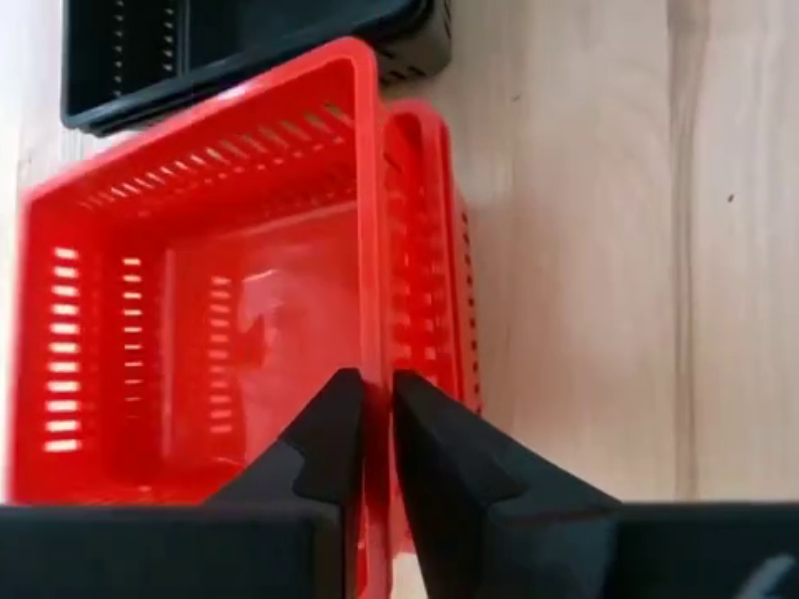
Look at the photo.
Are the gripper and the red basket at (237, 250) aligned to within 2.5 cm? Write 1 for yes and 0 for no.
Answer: 0
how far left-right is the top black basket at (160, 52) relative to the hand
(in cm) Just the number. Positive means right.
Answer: -9.0
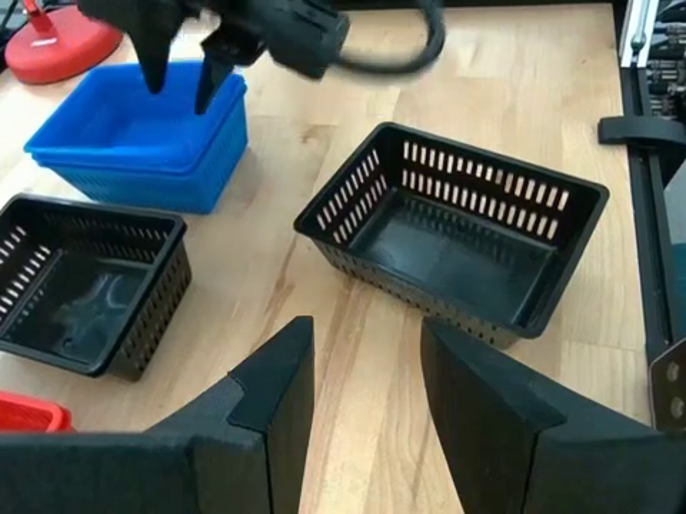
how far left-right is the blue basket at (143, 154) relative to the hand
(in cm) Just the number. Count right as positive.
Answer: -14.0
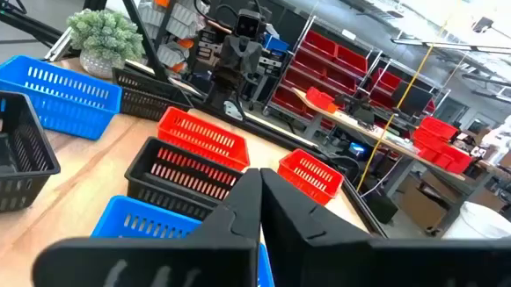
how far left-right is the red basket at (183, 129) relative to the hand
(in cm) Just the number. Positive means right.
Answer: -10.1
